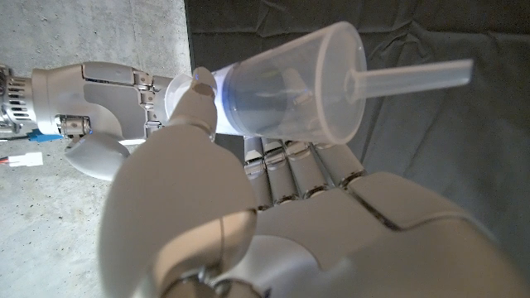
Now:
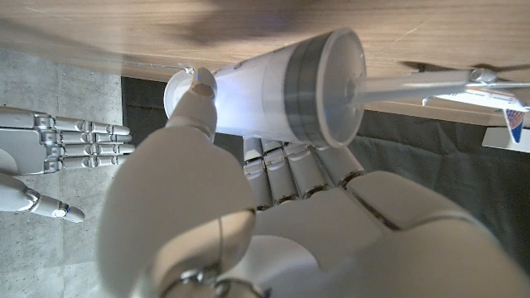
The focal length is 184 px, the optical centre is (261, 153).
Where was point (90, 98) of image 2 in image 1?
[159, 27]
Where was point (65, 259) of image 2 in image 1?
hidden
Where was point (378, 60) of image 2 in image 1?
out of view
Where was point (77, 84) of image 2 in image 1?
[147, 10]
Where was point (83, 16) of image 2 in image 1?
out of view
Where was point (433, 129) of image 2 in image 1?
out of view
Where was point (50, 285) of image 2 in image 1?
hidden
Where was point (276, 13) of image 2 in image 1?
out of view
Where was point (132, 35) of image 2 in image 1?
out of view
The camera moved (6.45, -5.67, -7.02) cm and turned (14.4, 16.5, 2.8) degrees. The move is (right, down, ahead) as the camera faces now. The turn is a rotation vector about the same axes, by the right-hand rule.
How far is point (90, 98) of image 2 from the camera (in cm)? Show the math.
In image 1: (159, 27)
Lens distortion: small, but non-square pixels can throw off triangulation
Depth ≈ 76.5 cm
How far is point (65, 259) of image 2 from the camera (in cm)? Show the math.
In image 1: hidden, so can't triangulate
Depth ≈ 79.3 cm
